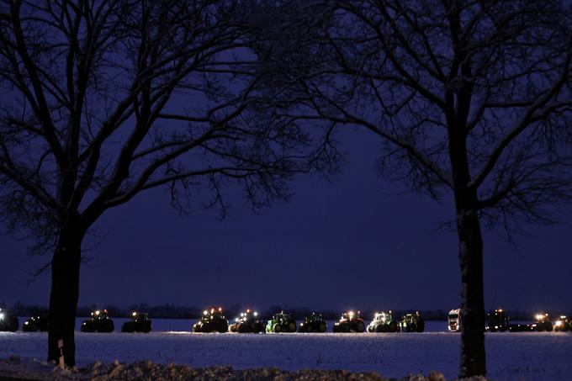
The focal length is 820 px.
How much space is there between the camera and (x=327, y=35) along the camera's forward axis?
13453 millimetres

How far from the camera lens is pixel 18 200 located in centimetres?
1700

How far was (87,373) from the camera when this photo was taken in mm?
13477

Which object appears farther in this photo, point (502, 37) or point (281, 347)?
point (281, 347)

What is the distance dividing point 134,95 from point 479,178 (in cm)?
698

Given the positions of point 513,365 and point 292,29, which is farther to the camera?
point 513,365

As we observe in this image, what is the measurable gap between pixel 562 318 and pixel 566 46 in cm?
6038

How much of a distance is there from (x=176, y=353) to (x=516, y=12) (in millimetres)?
17413

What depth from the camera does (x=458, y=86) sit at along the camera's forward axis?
12398mm

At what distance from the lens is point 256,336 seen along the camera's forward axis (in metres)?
43.5

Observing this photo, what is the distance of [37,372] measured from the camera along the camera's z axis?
13031 mm

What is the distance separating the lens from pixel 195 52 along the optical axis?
16531 millimetres

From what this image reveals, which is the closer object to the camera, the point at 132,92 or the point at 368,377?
the point at 368,377

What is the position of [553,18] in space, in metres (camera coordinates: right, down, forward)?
(3.79, -2.44, 11.66)

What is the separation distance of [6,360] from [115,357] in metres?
9.27

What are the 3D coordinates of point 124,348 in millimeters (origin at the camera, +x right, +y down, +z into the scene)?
(-5771, 5665, 29531)

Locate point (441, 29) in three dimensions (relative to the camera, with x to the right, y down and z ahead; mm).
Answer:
(2445, -2531, 12984)

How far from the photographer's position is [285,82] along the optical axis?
1427 cm

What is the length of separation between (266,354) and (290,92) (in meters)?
13.2

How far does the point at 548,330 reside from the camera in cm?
6638

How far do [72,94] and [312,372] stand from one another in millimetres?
8685

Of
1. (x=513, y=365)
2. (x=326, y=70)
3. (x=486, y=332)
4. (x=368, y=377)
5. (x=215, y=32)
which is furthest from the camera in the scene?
(x=486, y=332)

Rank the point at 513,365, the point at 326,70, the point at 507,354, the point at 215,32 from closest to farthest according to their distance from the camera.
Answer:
the point at 326,70 < the point at 215,32 < the point at 513,365 < the point at 507,354
